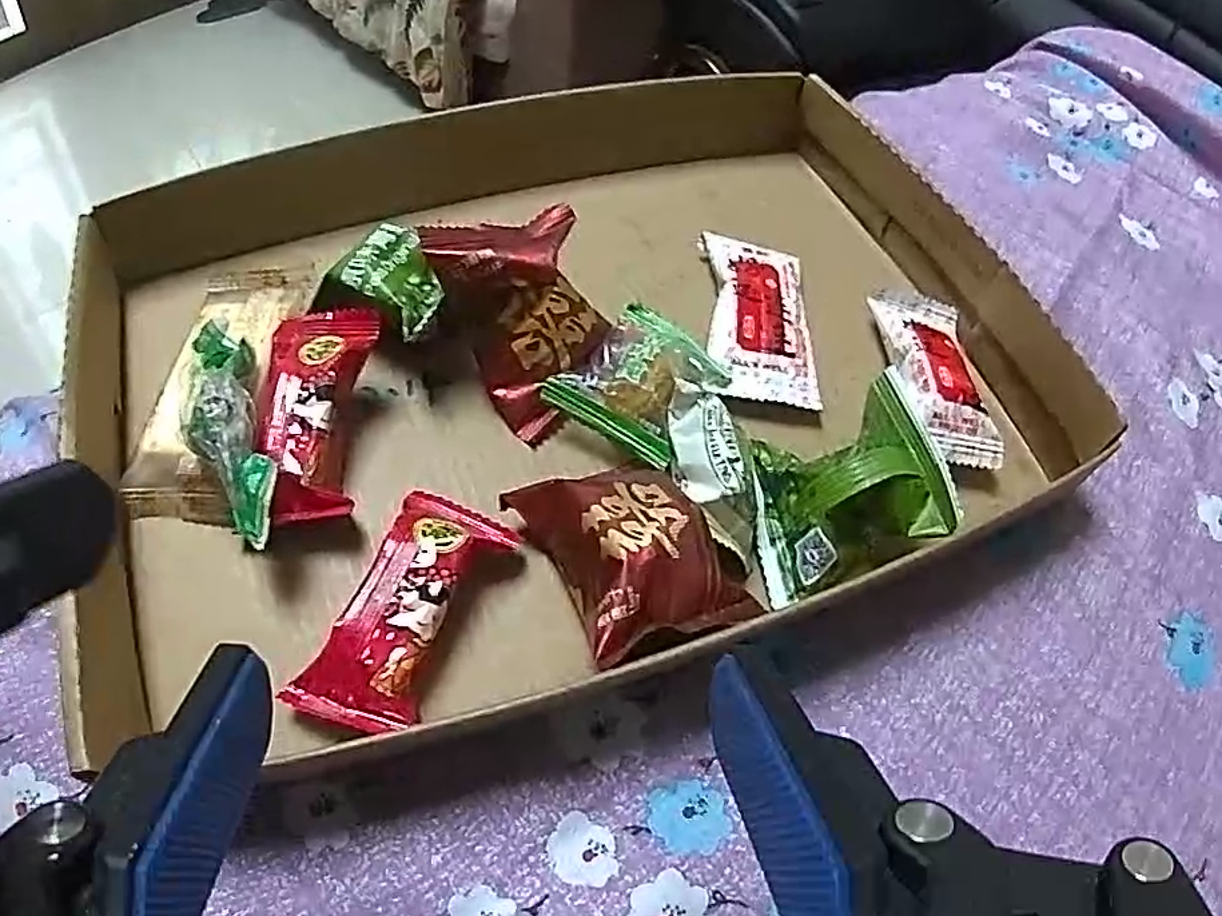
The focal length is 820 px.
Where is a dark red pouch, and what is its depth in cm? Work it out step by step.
Location: (635, 558)
Endpoints: (584, 476), (681, 641)
Apparent span = sqrt((681 - 584)^2 + (641 - 476)^2) = 191 px
True span ≈ 4.6 cm
Depth = focal length * true span / apparent span = 820 * 4.6 / 191 = 19.7 cm
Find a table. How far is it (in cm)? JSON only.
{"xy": [1169, 676], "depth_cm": 18.6}
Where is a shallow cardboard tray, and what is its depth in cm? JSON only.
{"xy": [100, 689], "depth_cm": 17.1}
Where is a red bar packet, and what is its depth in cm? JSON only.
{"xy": [403, 612], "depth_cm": 19.5}
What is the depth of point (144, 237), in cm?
27.8
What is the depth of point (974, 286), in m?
0.254
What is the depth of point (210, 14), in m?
2.363
